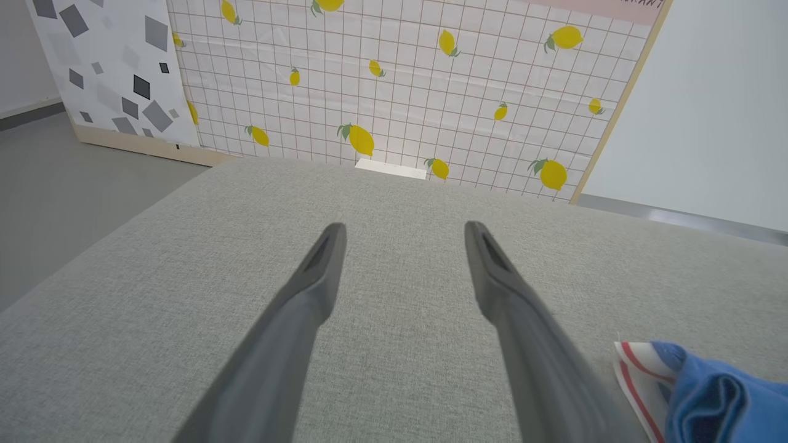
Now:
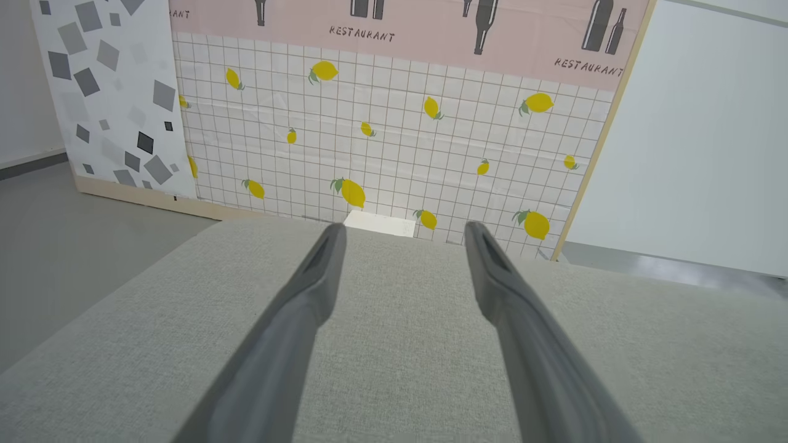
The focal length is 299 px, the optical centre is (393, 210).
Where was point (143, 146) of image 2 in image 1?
[139, 91]
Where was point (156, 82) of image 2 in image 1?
[147, 18]
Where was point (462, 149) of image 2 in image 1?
[478, 91]
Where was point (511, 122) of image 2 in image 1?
[535, 60]
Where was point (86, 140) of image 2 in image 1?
[80, 86]
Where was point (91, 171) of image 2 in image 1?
[89, 119]
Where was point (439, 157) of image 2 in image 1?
[454, 100]
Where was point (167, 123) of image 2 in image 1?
[163, 64]
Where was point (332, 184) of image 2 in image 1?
[339, 130]
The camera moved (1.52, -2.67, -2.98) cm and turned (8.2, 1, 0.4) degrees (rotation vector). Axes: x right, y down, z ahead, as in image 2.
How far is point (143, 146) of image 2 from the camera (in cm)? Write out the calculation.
Same point in image 1: (139, 91)
Lens distortion: too large to triangulate
Depth ≈ 103.1 cm
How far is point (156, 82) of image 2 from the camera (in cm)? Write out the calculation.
Same point in image 1: (147, 18)
Lens distortion: too large to triangulate
Depth ≈ 91.4 cm
